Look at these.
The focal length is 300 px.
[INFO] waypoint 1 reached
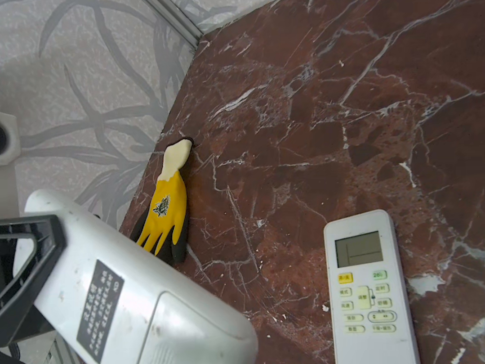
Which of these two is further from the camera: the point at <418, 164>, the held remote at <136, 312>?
the point at <418, 164>

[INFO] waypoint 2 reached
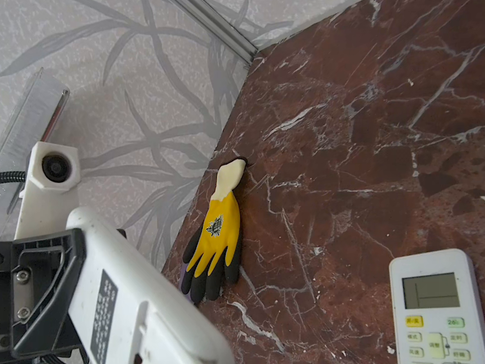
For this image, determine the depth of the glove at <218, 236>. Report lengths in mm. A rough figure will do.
501 millimetres

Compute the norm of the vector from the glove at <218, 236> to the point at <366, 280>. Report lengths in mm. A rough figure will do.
241 millimetres

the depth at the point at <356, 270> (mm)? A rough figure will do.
335 millimetres

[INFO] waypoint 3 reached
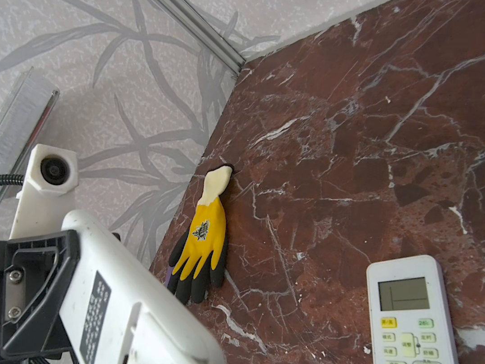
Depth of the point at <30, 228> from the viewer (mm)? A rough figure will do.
199 millimetres

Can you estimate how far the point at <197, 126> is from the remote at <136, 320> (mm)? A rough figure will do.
729 millimetres

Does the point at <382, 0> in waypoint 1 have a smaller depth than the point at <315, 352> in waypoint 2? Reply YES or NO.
NO

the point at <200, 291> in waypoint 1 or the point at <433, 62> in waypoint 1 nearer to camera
the point at <200, 291> in waypoint 1

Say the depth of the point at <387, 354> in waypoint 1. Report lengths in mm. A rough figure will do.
231 millimetres

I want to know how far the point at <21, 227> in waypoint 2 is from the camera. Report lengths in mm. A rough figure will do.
192 millimetres

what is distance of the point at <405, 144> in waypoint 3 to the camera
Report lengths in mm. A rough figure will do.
372 millimetres

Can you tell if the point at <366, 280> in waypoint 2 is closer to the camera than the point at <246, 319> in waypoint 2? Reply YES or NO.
YES

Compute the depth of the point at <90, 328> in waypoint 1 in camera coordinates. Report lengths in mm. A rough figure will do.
110 millimetres

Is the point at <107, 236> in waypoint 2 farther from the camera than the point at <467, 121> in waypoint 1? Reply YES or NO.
NO

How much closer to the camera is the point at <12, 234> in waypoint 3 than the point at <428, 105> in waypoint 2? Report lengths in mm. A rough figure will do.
177 millimetres

